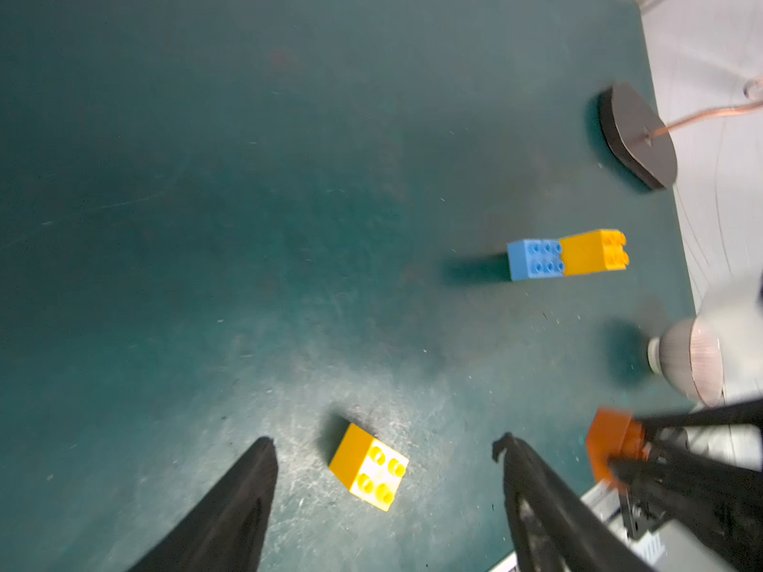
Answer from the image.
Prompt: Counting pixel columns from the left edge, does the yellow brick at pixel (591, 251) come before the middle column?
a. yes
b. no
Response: b

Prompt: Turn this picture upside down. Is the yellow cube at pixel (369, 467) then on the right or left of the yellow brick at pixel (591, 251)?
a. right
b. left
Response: a

